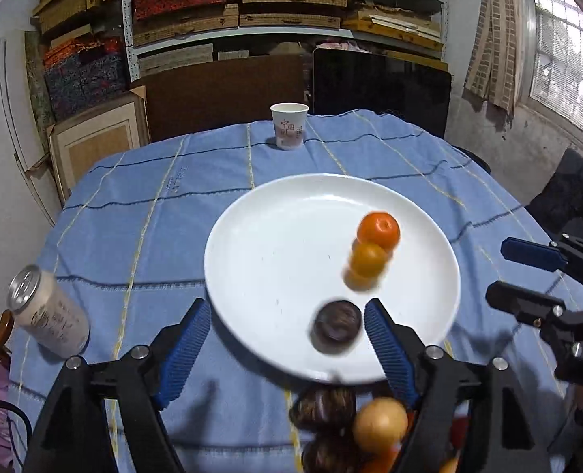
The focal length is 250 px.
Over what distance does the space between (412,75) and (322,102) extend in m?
0.622

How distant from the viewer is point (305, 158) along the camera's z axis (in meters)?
0.445

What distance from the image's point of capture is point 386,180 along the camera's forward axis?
393 millimetres

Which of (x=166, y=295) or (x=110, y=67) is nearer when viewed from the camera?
(x=166, y=295)

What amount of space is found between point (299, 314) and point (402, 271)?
0.121 metres

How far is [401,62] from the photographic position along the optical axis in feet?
3.513

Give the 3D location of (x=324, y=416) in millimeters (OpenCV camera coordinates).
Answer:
(24, 123, 137)

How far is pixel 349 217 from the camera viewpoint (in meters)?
0.305

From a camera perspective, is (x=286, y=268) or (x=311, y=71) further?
(x=311, y=71)

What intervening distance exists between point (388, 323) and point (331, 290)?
14.2cm

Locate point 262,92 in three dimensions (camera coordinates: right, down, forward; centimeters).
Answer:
(-14.5, -73.5, 111.9)

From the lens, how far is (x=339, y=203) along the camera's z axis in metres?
0.317

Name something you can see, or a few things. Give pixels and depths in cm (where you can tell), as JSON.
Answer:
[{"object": "blue tablecloth", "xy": [136, 215], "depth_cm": 32.0}, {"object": "dark fruit", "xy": [337, 327], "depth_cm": 17.8}, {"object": "plate", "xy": [274, 231], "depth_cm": 28.2}, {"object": "drink can", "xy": [49, 311]}, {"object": "paper cup", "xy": [289, 125], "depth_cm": 42.9}]

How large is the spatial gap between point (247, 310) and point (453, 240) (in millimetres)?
282

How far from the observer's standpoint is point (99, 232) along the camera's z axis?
0.948ft

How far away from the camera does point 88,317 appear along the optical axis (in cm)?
19.3

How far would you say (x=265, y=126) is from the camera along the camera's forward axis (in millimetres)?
556

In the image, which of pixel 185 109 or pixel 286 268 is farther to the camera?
pixel 185 109
